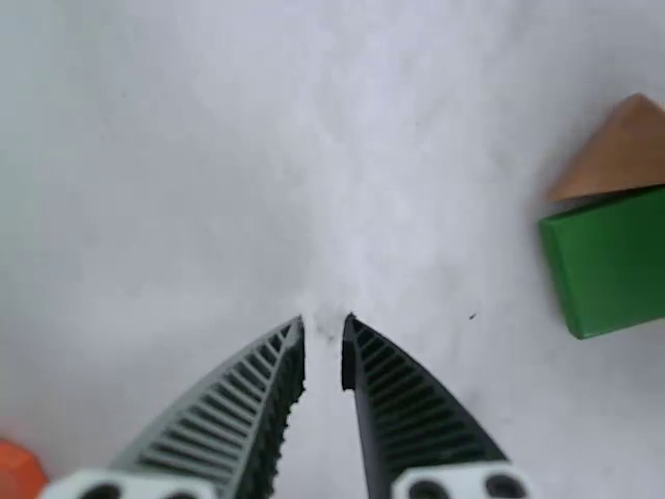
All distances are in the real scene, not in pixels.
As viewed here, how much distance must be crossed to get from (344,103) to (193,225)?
0.185 ft

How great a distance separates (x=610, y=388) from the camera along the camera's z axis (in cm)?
13.8

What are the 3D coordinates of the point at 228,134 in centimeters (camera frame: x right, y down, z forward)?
(-3.0, -3.3, 13.4)

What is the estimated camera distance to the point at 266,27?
0.420 ft

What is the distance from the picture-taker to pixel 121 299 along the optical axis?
0.146 m

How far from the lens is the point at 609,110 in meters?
0.124

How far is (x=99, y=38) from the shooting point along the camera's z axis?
0.435ft

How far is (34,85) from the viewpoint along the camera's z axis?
136 mm

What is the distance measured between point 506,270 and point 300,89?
0.077 meters

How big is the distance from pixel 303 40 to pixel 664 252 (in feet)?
0.359

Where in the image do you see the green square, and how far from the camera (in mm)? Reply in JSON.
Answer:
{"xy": [608, 270], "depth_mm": 123}

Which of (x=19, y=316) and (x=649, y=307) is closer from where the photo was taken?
(x=649, y=307)

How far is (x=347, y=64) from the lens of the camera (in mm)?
128

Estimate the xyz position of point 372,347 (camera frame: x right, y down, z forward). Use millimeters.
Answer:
(9, 22, 108)

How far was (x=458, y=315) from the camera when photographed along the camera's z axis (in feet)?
0.451

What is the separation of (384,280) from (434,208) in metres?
0.025
